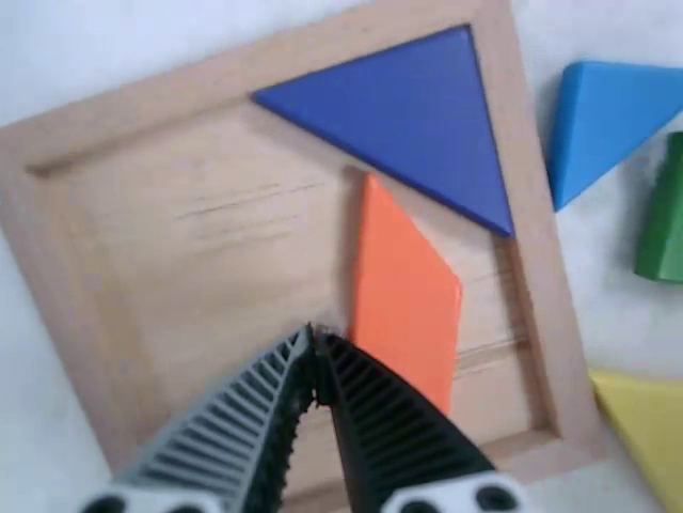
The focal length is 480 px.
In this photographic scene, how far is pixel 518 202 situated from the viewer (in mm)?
111

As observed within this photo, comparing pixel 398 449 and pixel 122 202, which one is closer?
pixel 398 449

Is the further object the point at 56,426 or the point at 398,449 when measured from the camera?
the point at 56,426

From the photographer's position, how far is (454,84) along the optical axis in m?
0.105

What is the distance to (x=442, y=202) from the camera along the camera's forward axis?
0.112 m

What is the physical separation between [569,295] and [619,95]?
1.83 inches

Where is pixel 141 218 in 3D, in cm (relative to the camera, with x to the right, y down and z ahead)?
(-4.7, -0.9, 11.5)

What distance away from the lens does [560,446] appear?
0.123 metres

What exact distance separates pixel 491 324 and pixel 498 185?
0.117 ft

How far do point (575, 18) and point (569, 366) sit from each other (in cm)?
8.3

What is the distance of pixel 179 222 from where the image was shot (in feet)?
0.378

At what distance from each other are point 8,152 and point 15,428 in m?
0.071

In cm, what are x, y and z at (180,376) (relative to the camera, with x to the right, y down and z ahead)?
(-4.1, 3.0, 12.3)

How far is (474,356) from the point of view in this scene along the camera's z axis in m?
0.124

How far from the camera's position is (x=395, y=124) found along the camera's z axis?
0.347 ft

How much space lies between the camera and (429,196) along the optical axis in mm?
112

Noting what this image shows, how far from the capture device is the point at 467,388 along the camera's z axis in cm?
12.5

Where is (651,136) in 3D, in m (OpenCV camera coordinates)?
(0.076, -0.029, 0.118)

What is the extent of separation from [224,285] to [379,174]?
1.83 inches

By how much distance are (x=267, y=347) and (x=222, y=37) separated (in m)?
0.074
